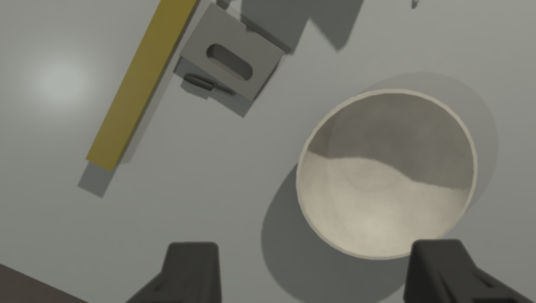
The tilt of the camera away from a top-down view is 17 degrees.
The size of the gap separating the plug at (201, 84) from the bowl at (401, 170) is 75 mm.
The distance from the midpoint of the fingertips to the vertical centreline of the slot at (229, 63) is 38 mm.
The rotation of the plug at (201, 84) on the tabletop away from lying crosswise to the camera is 22 degrees.
